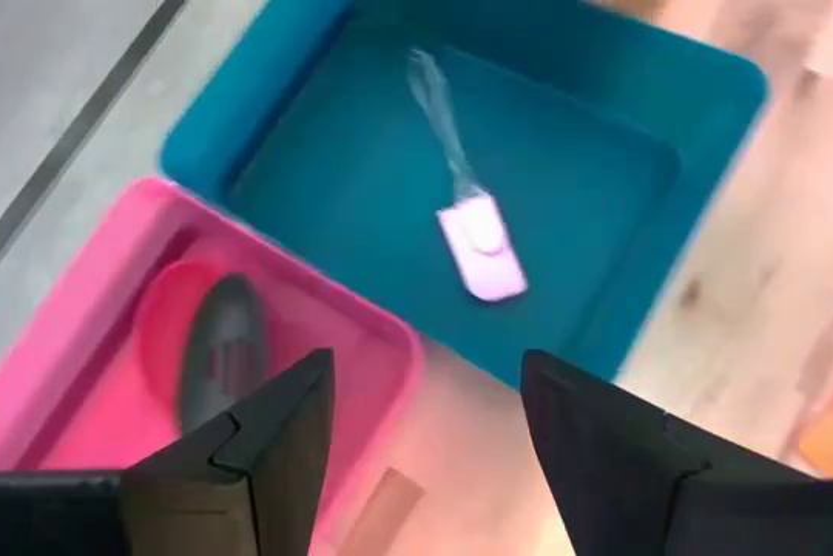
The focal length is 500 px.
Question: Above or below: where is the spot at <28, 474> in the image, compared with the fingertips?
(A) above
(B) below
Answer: (B)

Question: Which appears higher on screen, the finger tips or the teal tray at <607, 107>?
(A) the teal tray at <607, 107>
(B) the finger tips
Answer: (A)

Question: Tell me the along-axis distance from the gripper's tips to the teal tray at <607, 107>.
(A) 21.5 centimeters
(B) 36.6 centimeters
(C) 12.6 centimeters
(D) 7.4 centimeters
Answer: (A)

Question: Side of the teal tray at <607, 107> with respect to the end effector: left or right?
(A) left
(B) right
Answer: (B)

